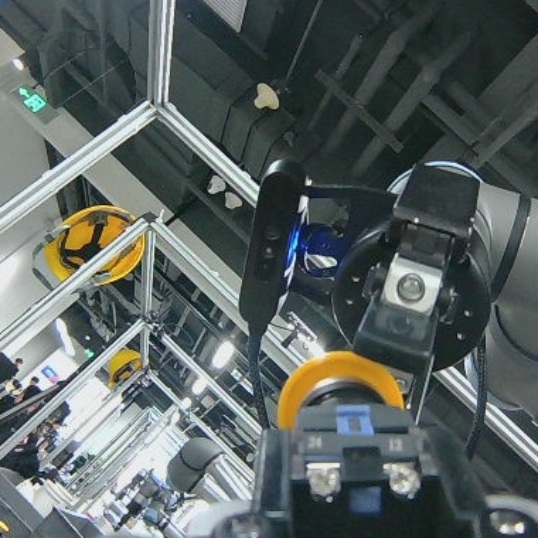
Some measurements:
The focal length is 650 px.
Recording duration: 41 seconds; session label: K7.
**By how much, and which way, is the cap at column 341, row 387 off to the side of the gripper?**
left 0.002m

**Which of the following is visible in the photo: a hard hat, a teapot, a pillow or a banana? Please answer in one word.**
Helmet

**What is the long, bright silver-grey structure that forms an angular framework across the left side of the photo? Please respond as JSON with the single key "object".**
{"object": "metal frame"}

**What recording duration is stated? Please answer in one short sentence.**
The stated recording duration is 41 seconds.

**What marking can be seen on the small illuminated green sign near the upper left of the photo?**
The green sign bears a pale pictogram resembling a running figure, in the style of an exit sign.

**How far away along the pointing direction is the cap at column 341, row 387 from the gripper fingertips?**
about 0.031m

